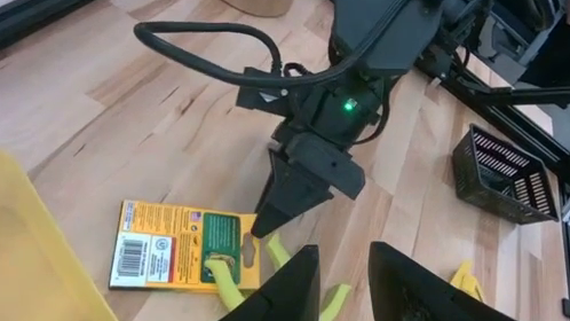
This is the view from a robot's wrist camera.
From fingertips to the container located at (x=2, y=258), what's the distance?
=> About 10.7 inches
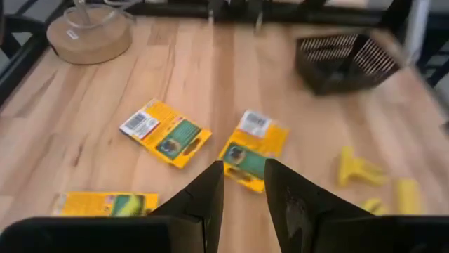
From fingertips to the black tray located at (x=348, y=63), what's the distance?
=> About 17.3 inches
